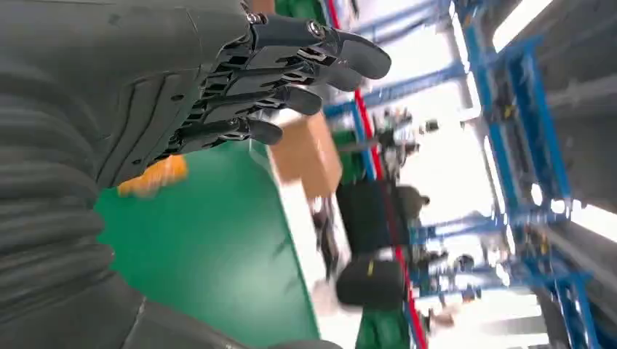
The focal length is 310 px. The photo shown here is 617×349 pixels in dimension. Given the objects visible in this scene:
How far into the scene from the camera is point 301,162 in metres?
0.825

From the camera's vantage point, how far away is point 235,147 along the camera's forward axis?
0.650m

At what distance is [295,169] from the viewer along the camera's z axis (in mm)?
830

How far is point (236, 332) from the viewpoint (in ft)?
1.657
